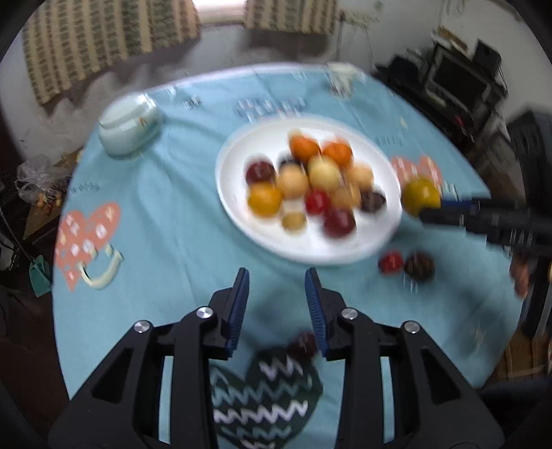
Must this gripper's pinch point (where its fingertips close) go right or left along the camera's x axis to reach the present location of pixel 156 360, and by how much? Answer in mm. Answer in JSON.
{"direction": "left", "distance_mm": 41}

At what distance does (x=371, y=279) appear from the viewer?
22.4cm

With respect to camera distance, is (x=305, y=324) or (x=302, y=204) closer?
(x=305, y=324)

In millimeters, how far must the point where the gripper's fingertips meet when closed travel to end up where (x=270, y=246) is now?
79

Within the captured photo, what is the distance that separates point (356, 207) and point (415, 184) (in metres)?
0.10

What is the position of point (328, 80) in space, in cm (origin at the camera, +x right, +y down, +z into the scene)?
(15.1, -39.8, 50.3)

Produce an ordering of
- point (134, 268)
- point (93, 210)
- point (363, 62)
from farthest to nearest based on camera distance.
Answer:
point (363, 62)
point (93, 210)
point (134, 268)

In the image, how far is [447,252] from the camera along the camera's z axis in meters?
0.25

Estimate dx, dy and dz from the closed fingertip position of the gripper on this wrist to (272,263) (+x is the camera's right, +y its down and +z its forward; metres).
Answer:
(-0.004, 0.013, 0.097)

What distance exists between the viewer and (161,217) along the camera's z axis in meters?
0.25

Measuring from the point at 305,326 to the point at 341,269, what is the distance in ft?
0.25

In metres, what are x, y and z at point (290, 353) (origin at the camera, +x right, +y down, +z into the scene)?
(0.015, 0.131, 0.177)

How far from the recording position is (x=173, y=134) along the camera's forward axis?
34.2 centimetres

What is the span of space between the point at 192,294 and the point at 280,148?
9.55 inches

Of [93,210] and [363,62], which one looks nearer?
[93,210]

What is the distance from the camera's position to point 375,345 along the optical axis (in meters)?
0.05

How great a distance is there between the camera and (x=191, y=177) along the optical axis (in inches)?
11.18

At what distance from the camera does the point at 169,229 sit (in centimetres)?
23.9

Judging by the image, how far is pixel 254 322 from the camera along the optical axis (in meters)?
0.19

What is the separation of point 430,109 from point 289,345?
1.26 m

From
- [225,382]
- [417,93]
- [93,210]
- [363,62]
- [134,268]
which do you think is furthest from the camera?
[363,62]

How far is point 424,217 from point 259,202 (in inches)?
6.53

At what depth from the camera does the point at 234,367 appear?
0.17 m

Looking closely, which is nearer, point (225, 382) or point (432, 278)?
point (225, 382)

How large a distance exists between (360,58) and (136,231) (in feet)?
4.72

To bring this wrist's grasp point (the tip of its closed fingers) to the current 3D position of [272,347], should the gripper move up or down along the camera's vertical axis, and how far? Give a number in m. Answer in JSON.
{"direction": "down", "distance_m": 0.091}

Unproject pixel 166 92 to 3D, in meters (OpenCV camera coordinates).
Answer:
(-0.295, -0.341, 0.443)
